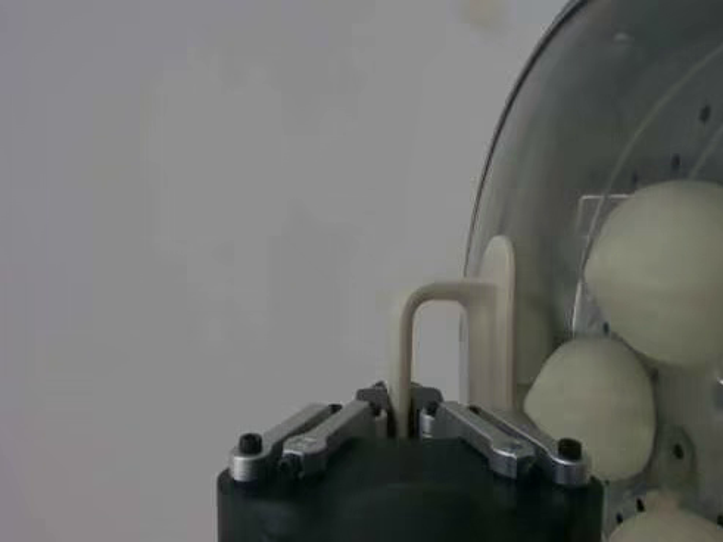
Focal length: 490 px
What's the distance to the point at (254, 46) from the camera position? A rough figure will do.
Approximately 0.55 m
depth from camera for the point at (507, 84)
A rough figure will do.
Approximately 0.54 m
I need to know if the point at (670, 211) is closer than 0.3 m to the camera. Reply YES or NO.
YES
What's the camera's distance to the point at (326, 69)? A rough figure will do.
Approximately 0.54 m
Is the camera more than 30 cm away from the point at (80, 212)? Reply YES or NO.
YES
